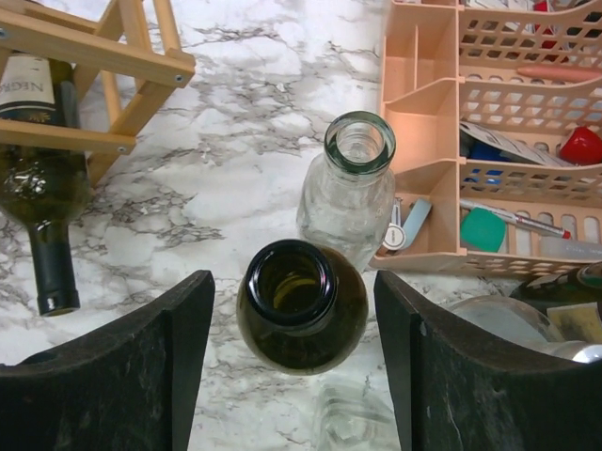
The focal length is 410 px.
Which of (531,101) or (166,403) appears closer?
(166,403)

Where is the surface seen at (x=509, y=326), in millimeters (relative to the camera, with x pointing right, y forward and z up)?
(138, 266, -67)

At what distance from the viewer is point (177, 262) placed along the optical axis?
42.1 centimetres

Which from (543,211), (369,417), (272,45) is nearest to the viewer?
(369,417)

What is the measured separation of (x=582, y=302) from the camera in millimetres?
273

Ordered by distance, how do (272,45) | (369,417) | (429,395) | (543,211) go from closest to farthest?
(429,395)
(369,417)
(543,211)
(272,45)

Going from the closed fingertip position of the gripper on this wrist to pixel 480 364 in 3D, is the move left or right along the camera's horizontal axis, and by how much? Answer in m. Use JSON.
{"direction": "right", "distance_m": 0.030}

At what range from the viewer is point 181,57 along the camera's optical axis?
11.51 inches

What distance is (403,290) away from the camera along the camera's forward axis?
0.389ft

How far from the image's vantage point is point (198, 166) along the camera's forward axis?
0.448 metres

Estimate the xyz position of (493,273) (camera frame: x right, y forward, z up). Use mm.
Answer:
(186, 390, -47)

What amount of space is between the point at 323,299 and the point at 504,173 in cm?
30.7

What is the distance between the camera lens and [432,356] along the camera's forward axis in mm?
82

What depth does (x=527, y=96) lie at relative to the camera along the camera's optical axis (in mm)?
379

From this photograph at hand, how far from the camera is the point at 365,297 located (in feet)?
0.720

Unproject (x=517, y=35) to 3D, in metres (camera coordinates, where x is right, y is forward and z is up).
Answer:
(0.224, 0.415, 0.197)

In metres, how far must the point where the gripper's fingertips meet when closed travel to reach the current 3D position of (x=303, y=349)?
0.063

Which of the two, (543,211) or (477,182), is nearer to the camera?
(477,182)

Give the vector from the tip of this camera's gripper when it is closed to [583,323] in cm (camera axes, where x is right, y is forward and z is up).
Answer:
(19.5, 12.2, -4.7)

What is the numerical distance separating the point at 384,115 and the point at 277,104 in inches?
4.95

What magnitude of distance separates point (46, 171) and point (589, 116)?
1.663 ft

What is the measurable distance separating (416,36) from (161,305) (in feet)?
1.310

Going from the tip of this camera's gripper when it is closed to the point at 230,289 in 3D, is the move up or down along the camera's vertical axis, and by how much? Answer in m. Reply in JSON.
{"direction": "down", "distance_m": 0.045}

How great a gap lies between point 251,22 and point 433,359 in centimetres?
50.5

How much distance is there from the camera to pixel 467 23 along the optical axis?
15.87 inches

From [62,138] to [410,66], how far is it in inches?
13.08
